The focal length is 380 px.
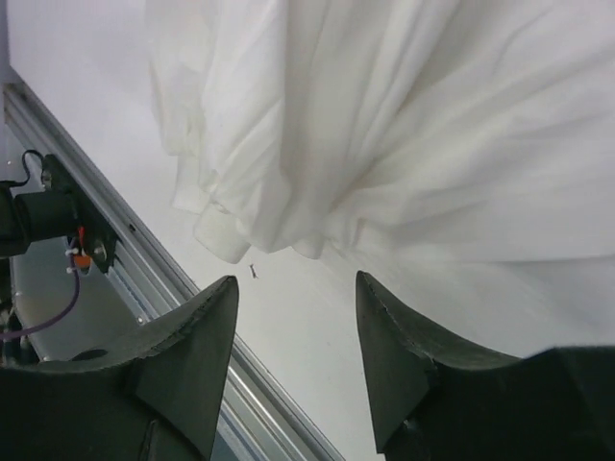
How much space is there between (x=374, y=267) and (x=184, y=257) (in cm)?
21.5

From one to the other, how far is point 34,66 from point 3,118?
20.4 cm

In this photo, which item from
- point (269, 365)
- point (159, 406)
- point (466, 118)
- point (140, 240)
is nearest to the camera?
point (159, 406)

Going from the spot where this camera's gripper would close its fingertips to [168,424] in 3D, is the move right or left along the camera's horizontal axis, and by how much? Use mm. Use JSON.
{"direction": "left", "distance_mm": 22}

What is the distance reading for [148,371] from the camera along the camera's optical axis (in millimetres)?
65

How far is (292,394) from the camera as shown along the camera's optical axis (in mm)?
309

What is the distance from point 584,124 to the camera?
149 mm

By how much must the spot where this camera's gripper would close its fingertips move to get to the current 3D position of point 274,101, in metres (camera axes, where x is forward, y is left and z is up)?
(0.014, 0.010, 0.076)

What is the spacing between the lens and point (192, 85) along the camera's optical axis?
22.5cm

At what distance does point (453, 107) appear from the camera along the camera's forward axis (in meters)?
0.180

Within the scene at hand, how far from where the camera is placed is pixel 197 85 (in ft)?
0.724

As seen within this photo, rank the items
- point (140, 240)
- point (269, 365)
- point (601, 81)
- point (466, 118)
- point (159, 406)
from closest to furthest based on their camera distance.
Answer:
point (159, 406) < point (601, 81) < point (466, 118) < point (269, 365) < point (140, 240)

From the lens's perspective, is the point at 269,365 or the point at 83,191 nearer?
the point at 269,365

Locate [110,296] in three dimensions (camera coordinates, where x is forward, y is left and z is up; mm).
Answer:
(512, 269, -85)

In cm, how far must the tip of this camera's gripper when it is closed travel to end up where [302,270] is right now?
12.1

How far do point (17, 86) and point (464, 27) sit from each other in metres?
0.679

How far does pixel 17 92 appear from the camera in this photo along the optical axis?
588 mm

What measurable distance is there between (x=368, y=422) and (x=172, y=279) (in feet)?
0.795

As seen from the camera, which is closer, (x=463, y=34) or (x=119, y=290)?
(x=463, y=34)

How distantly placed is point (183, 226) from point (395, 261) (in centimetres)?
22.1

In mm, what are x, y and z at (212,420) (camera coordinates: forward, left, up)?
(105, 27, -52)

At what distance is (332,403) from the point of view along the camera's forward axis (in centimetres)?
28.1

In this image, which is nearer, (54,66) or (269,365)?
(269,365)

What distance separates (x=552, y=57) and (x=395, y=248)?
114 mm

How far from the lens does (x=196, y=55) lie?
21.3 centimetres

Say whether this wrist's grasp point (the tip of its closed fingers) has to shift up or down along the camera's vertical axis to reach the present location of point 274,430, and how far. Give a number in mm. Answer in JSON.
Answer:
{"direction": "down", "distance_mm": 156}

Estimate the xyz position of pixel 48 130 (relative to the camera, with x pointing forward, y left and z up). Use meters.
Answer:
(0.537, 0.373, 0.148)
